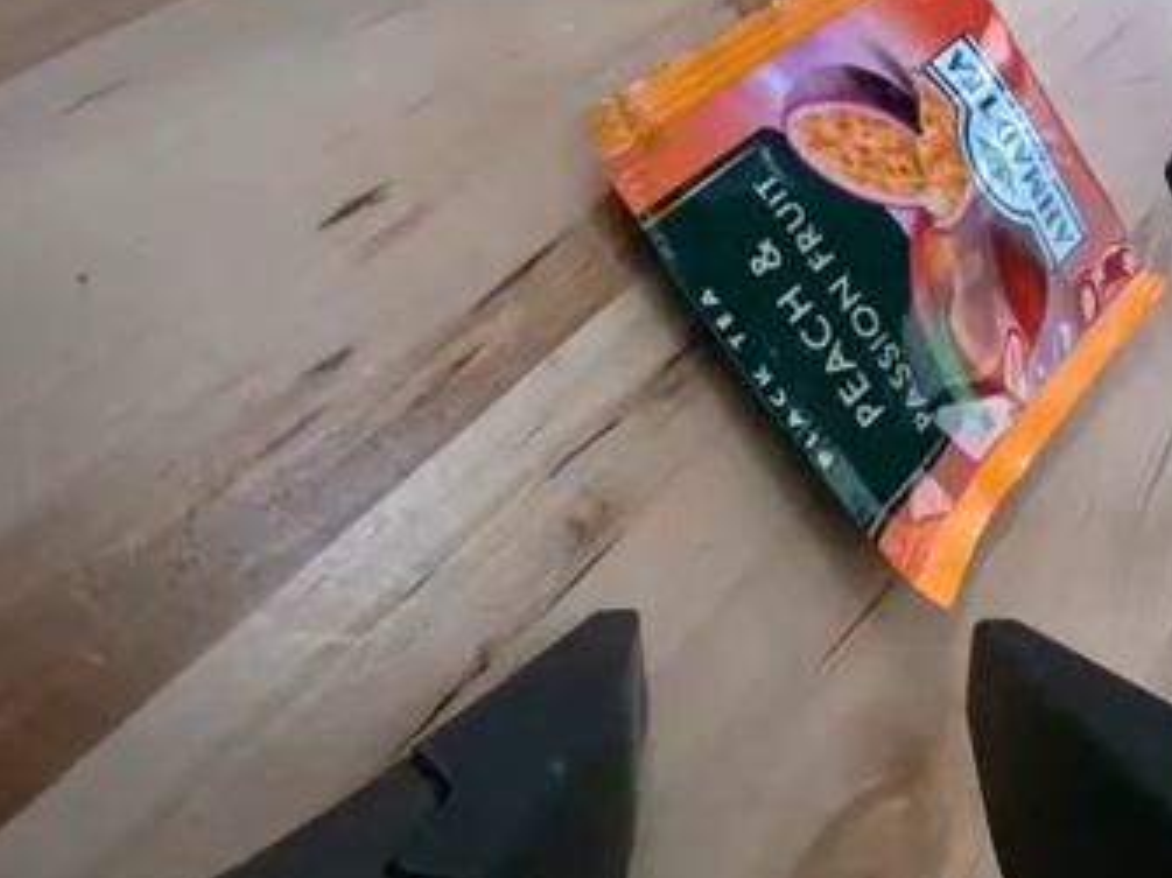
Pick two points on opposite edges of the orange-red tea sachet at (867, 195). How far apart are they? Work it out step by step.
Physical span ≈ 6.5 cm
Edge pixels: (753, 14), (1035, 461)
Apparent span = √((1035 - 753)² + (461 - 14)²) = 529 px
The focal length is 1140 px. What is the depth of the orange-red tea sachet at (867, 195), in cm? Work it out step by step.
Distance from the camera = focal length · physical span / apparent span = 1140 · 6.5 / 529 = 14.0 cm
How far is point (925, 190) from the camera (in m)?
0.140
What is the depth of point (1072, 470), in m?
0.158
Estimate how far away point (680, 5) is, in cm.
13.0
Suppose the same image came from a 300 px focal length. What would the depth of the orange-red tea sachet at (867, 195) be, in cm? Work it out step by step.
Distance from the camera = focal length · physical span / apparent span = 300 · 6.5 / 529 = 3.7 cm
